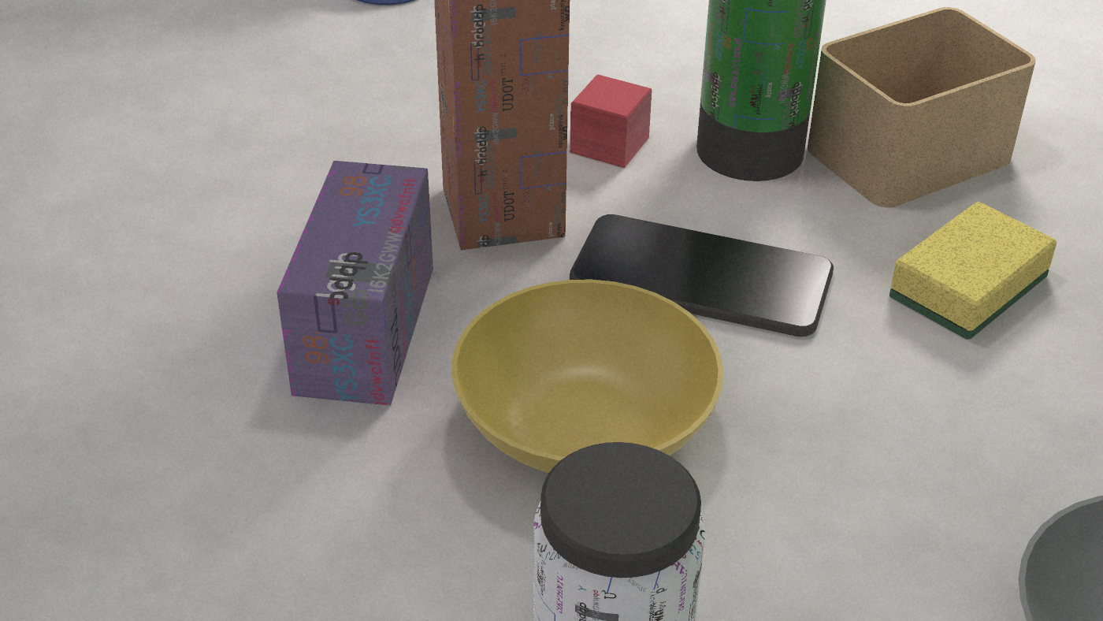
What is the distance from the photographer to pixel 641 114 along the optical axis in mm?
1036

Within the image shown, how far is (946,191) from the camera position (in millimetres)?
1020

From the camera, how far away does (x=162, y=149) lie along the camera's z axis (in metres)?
1.051

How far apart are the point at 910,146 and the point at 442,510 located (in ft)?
1.335

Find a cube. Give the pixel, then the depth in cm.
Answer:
(610, 120), 101.8 cm

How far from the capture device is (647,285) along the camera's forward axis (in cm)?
92.6

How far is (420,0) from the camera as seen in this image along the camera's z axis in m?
1.219

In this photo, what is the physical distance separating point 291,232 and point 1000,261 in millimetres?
451

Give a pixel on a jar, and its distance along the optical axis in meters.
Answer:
[618,537], 0.640 meters

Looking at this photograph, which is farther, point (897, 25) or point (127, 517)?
point (897, 25)

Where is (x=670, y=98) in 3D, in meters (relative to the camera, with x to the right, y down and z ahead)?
(0.089, -0.158, 1.108)

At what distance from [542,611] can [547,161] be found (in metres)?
0.342

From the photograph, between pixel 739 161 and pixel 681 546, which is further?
pixel 739 161

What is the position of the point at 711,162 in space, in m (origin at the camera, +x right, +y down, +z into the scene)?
(0.111, -0.103, 1.035)

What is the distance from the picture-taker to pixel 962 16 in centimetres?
104.7

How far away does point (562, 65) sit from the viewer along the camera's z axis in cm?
89.2

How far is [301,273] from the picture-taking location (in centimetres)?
82.0

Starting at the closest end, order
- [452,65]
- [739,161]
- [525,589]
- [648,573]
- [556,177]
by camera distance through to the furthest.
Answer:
[648,573], [525,589], [452,65], [556,177], [739,161]

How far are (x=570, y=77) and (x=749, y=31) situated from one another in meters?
0.207
